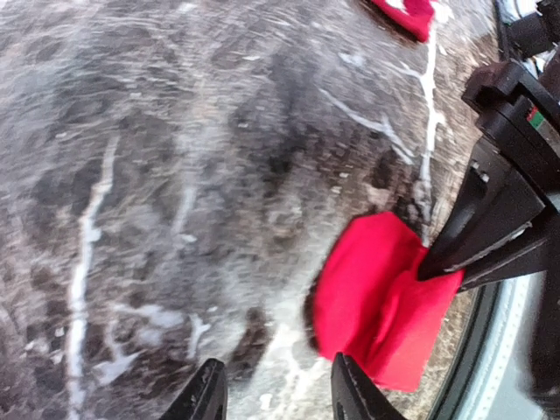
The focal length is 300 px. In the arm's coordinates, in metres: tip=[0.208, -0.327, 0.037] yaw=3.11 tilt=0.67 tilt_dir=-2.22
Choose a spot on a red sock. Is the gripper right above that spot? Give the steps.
Red sock: pixel (376, 315)
Spot straight below the gripper: (251, 344)
Error right in the picture ~ 0.059 m
Error up in the picture ~ 0.006 m
Picture right, in the arm's axes = (cos(yaw), sin(yaw)) = (cos(3.11), sin(3.11)) = (-1.000, 0.032)
Picture up, in the arm's axes = (-sin(yaw), cos(yaw)) = (-0.032, -1.000)
Move = error right * picture right + error up * picture up = 0.059 * (-1.000, 0.032) + 0.006 * (-0.032, -1.000) = (-0.059, -0.004) m
Target = tip + move = (0.208, -0.327) + (-0.059, -0.004) = (0.149, -0.331) m
Length of the move = sqrt((-0.059)**2 + (-0.004)**2) = 0.059 m
Lined up (within 0.02 m)? 0.059 >= 0.02, so no
